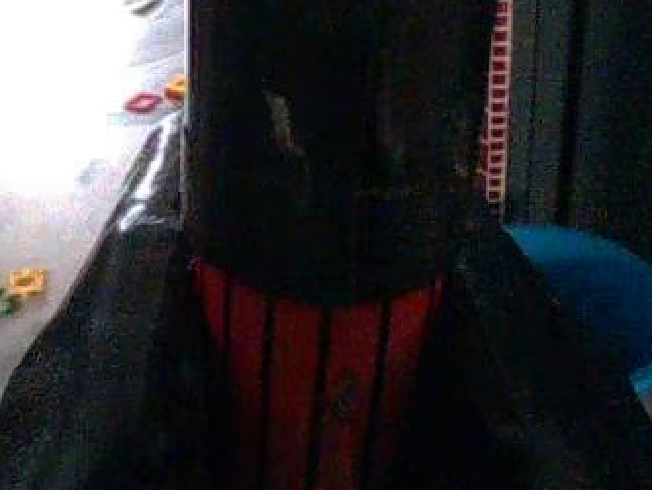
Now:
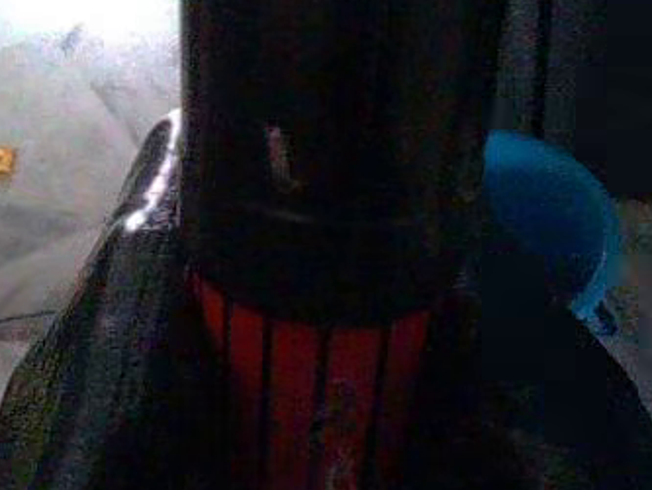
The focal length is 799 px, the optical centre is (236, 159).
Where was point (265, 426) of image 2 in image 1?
on the gripper
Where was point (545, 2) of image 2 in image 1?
[570, 118]
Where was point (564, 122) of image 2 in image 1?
[587, 226]
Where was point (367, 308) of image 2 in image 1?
on the gripper
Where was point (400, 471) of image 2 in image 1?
on the gripper
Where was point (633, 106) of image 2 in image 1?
[647, 209]
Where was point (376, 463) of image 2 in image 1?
on the gripper
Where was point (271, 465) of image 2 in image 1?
on the gripper
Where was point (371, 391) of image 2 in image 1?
on the gripper
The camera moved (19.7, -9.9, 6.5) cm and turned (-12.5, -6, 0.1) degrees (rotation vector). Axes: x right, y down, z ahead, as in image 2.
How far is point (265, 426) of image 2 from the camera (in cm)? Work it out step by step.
Same point in image 1: it moves with the camera, so can't triangulate
Depth by eye ≈ 6.7 cm
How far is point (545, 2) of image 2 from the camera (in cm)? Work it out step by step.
Same point in image 1: (570, 118)
Lens distortion: small
Without the rotation = (570, 118) rotated by (12.5, 6, -0.1) degrees = (688, -70)
Disparity in x = 688 - 545 = 143 px
Pixels from centre = 688 - 236 = 452 px
Depth = (focal length * move right - pixels from centre * move ahead) / disparity = (799 * 19.7 - 452 * 6.5) / 143 = (15740.3 - 2938) / 143 = 12802.3 / 143 = 89.5 cm
